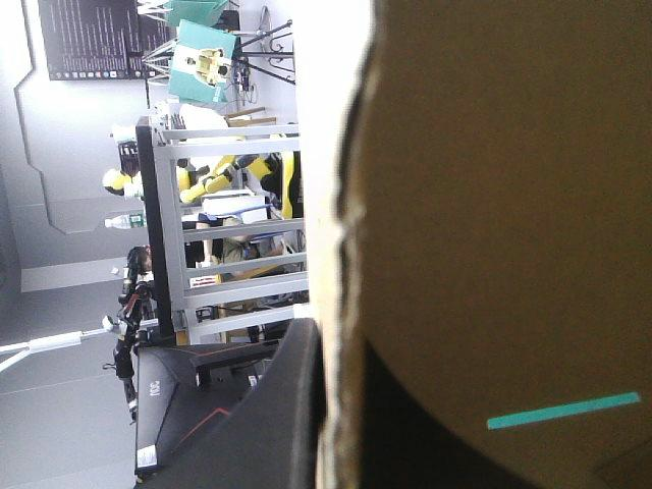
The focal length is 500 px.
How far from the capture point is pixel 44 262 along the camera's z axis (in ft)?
16.38

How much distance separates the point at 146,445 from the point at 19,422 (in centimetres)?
269.3

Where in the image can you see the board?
(509, 204)

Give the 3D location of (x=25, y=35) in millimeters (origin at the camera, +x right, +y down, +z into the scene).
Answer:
(-2619, -1635, 4507)

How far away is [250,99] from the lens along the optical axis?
4.99 metres

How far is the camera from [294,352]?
9.6cm

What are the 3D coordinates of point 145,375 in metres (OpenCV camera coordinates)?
(-0.612, 0.541, 1.759)

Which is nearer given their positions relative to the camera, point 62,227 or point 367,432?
point 367,432

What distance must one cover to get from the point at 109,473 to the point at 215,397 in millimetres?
2008

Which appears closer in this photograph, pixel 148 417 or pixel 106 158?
pixel 148 417

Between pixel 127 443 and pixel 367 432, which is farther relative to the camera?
pixel 127 443

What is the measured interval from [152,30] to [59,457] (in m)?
3.57

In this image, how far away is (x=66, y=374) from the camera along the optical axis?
3.97m

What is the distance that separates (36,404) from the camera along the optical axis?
12.039 feet

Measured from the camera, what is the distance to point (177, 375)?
1.75 meters

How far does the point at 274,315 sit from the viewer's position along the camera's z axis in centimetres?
244.3

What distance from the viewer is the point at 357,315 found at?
0.330ft

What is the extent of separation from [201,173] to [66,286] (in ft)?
7.15
